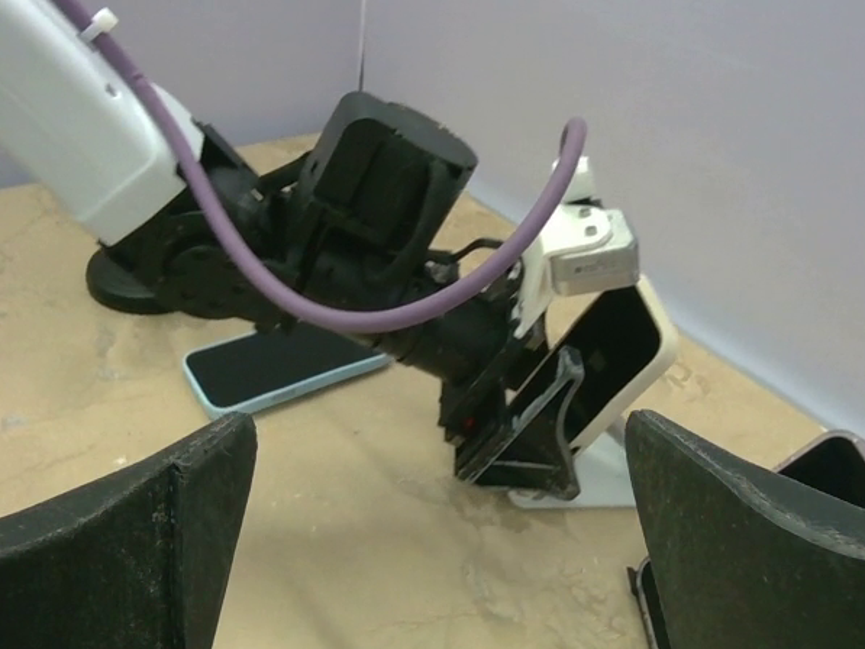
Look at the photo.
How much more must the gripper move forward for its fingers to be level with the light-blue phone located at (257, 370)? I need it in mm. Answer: 208 millimetres.
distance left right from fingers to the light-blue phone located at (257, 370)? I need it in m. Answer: Left: 0.141 metres.
